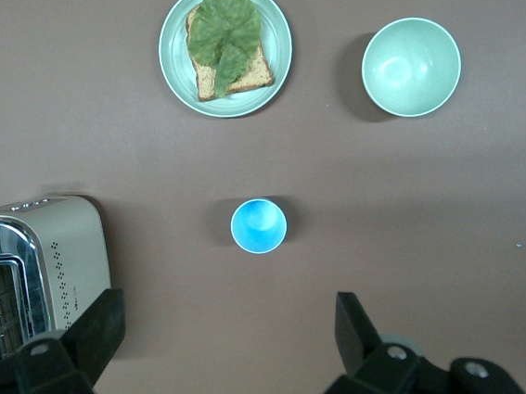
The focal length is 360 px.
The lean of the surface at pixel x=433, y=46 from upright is 36 degrees.
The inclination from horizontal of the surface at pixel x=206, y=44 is 8 degrees.
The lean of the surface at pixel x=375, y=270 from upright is 90 degrees.
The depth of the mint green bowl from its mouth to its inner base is 4.3 cm.
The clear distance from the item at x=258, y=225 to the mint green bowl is 21.3 cm.
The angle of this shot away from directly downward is 9 degrees.
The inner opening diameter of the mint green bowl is 12.4 cm.
